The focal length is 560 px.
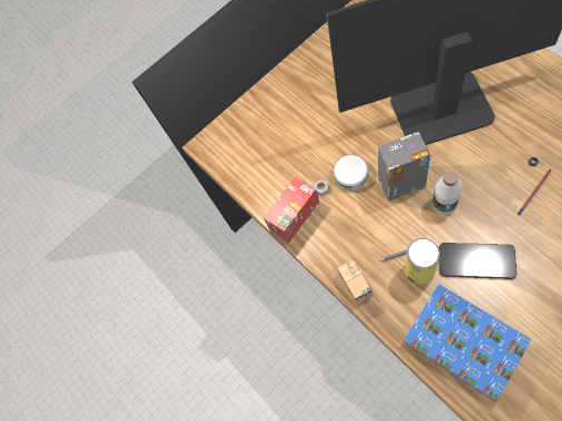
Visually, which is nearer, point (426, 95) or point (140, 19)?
point (426, 95)

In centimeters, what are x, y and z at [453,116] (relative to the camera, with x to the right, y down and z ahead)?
(42.6, -23.1, 136.8)

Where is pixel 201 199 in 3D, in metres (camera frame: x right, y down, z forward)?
(-0.302, -0.040, 2.112)

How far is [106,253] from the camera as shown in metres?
2.089

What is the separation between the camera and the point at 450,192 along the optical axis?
3.895 feet

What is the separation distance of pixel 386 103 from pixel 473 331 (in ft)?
1.996

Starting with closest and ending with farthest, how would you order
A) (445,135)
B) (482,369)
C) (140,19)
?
(482,369) < (445,135) < (140,19)

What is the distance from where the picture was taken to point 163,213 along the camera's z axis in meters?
2.116

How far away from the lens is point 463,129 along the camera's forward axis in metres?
1.350

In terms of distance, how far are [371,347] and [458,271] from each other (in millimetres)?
659

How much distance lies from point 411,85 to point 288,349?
97.5cm

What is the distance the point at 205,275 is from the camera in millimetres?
1988

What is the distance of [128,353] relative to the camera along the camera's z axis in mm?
1922

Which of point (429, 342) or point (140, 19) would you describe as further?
point (140, 19)

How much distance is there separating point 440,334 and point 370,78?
0.558m

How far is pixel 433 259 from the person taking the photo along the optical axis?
1.122 m

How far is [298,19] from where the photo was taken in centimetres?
146.7

